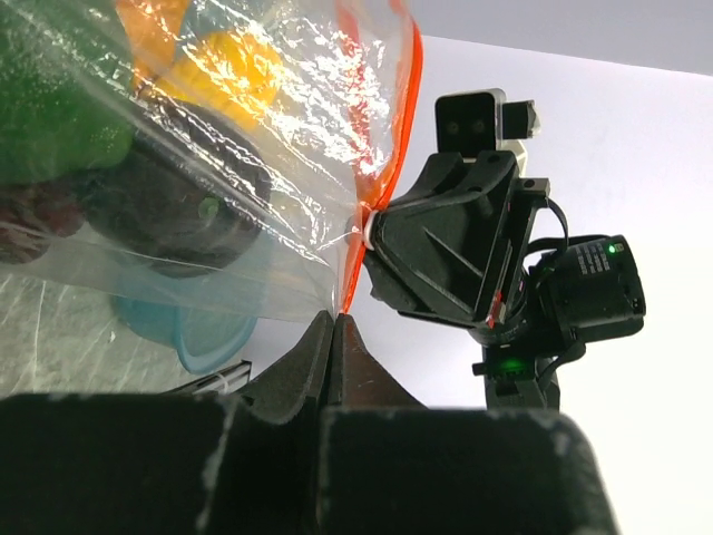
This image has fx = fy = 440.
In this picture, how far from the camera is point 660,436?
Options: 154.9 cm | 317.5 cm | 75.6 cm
75.6 cm

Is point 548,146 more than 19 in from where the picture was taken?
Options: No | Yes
Yes

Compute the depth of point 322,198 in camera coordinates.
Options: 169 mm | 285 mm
169 mm

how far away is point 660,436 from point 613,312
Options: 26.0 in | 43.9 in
26.0 in

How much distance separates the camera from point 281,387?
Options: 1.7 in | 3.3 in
3.3 in

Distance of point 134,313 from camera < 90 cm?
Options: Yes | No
Yes

